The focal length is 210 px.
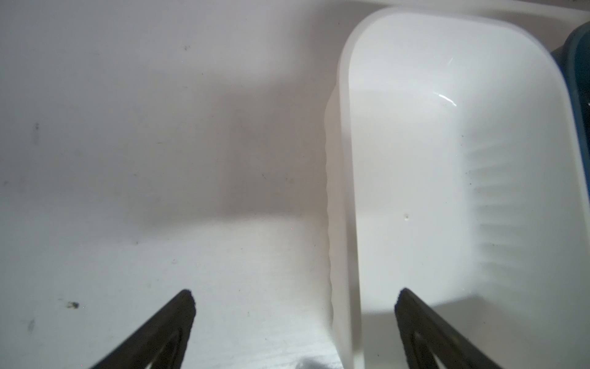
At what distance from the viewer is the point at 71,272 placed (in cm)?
13.6

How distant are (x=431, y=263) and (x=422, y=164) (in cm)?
7.9

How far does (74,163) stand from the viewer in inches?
5.64

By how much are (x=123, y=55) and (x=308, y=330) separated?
0.237 meters

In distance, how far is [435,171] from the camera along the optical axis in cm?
18.6

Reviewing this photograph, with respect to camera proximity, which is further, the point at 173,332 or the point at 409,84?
the point at 409,84

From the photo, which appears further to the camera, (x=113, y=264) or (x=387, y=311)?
(x=387, y=311)

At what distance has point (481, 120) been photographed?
0.606ft

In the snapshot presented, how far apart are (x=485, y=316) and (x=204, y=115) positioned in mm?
281

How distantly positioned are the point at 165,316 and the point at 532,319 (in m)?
0.249

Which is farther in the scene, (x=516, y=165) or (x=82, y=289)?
(x=516, y=165)

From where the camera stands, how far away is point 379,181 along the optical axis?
0.176 meters

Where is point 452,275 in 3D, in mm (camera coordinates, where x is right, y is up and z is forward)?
(136, -77, 177)

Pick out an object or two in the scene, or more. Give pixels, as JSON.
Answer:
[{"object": "white tub", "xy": [343, 144]}]

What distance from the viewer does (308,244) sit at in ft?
0.520

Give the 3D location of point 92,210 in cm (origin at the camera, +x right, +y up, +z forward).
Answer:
(-13.8, -2.0, 14.1)

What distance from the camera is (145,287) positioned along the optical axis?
0.140 meters

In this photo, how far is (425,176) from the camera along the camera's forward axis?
0.183 meters
